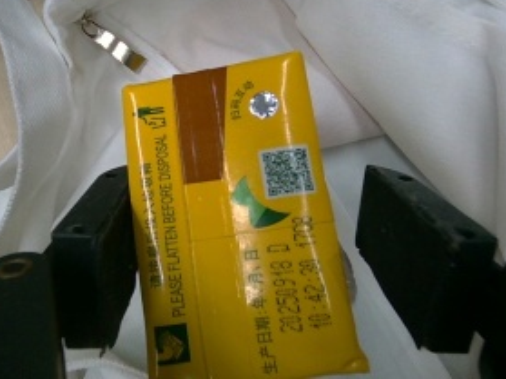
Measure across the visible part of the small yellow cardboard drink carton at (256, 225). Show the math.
Physical span ~ 3.8 cm
Edges: (136, 249), (330, 211)
Span in pixels = sqrt((330 - 136)**2 + (249 - 211)**2) = 198 px
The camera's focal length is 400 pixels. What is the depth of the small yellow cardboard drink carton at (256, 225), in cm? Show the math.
Depth = focal length * physical span / span in pixels = 400 * 3.8 / 198 = 7.7 cm
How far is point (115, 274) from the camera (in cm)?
7.2
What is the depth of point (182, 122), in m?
0.084
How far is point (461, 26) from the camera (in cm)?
16.1
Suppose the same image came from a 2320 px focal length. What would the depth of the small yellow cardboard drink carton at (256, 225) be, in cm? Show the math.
Depth = focal length * physical span / span in pixels = 2320 * 3.8 / 198 = 44.5 cm
